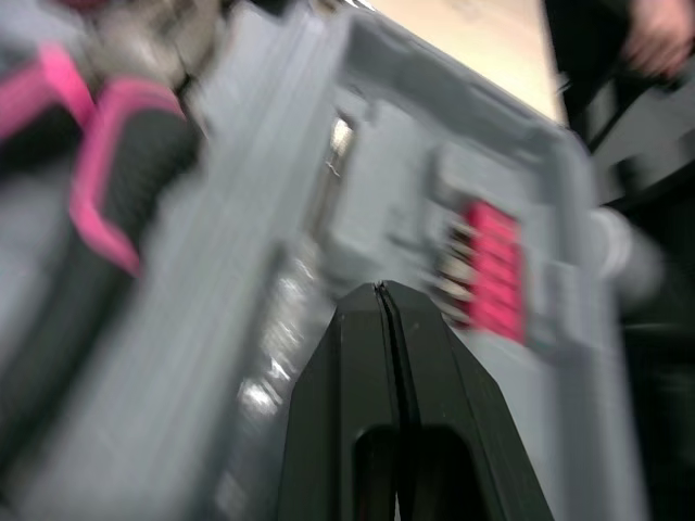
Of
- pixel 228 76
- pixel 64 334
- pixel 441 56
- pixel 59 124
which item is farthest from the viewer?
pixel 441 56

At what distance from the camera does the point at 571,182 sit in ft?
0.549

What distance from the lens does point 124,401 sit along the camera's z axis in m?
0.075

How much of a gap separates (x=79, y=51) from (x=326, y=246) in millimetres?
75

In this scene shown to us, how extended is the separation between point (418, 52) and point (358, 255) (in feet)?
0.309

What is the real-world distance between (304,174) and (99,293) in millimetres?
57

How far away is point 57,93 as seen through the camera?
0.303ft

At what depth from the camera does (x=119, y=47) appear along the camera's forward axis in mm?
107

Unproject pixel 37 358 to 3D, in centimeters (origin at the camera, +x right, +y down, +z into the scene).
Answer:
(-4.8, 1.6, 6.8)

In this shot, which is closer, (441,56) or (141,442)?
(141,442)

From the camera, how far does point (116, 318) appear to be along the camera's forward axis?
79mm

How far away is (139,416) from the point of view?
75 millimetres

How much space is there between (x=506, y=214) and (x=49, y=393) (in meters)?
0.131

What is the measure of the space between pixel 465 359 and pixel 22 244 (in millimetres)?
85

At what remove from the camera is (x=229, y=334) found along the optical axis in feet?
0.282

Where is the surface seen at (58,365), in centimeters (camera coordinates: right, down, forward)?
(-4.6, 1.7, 7.0)

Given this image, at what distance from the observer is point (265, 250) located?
0.098m

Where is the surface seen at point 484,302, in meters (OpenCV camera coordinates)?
(0.040, 0.012, 0.121)

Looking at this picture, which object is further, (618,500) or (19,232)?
(618,500)

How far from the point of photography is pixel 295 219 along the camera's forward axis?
0.105 metres

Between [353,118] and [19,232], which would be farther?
[353,118]

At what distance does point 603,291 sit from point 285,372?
111 mm

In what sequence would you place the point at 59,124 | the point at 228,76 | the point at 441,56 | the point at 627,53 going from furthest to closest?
1. the point at 627,53
2. the point at 441,56
3. the point at 228,76
4. the point at 59,124
